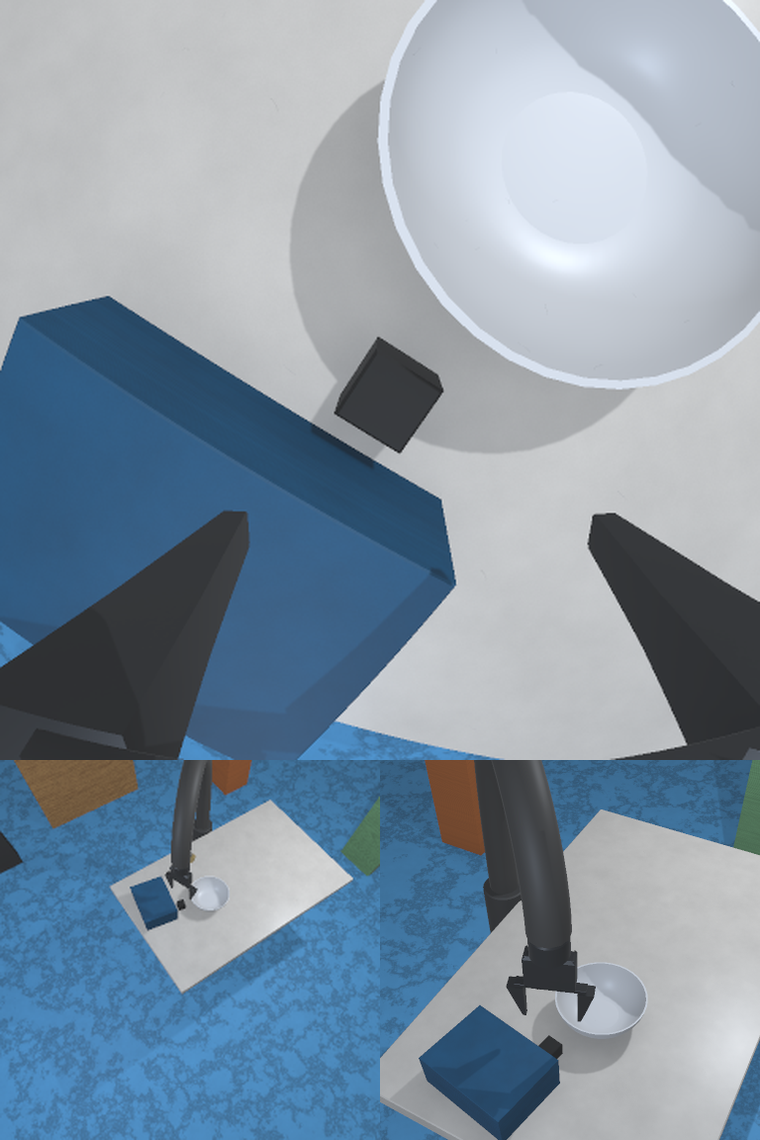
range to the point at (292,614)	7.3 inches
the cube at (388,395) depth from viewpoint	8.1 inches
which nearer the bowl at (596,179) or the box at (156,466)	the box
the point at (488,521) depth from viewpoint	9.8 inches
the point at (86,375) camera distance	6.5 inches
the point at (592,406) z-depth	9.3 inches
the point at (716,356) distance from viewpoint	6.9 inches
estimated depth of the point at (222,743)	8.0 inches
